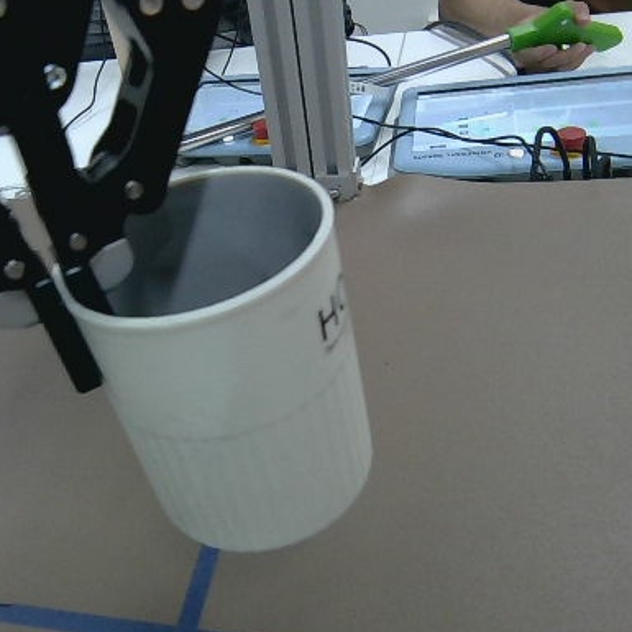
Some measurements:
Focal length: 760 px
object width the cup at <224, 348> = 2.8 in
dist the green grabber at <555, 27> to the cup at <224, 348> = 35.3 in
farther object (the cup at <224, 348> | the green grabber at <555, 27>) = the green grabber
longest extent of the cup at <224, 348> = 4.6 in
